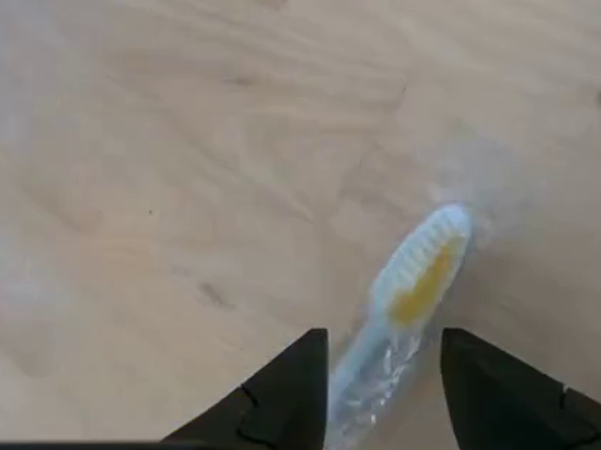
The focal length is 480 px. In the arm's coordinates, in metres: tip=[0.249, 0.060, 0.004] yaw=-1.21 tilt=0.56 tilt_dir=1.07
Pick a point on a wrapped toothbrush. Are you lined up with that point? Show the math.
Wrapped toothbrush: pixel (397, 329)
Going straight down, the gripper lands at: (400, 341)
Gap right in the image ≈ -0.001 m
Gap up in the image ≈ 0.003 m
Image right, in the arm's axes = (cos(yaw), sin(yaw)) = (cos(-1.21), sin(-1.21)) = (0.353, -0.936)
Image up, in the arm's axes = (-sin(yaw), cos(yaw)) = (0.936, 0.353)
Move = gap right × image right + gap up × image up = -0.001 × (0.353, -0.936) + 0.003 × (0.936, 0.353) = (0.002, 0.002) m
New position = tip + move = (0.249, 0.060) + (0.002, 0.002) = (0.251, 0.062) m
Length of the move = √(0.002² + 0.002²) = 0.003 m
Lined up (within 0.02 m)? 0.003 < 0.02, so yes
